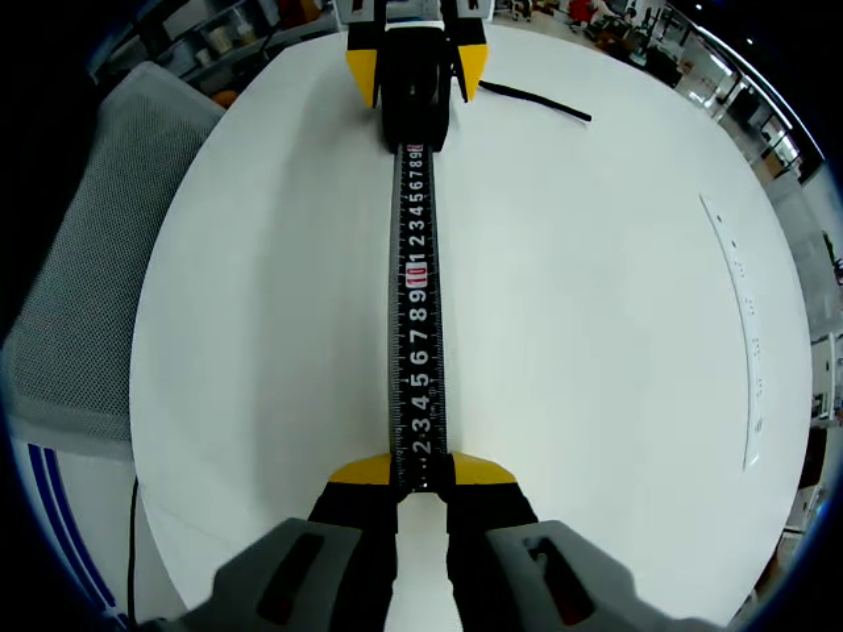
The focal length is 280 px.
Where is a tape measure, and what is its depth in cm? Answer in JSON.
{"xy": [416, 361], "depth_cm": 11.9}
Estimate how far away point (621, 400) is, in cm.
12.7
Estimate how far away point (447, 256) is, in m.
0.148
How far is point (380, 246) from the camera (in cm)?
15.1
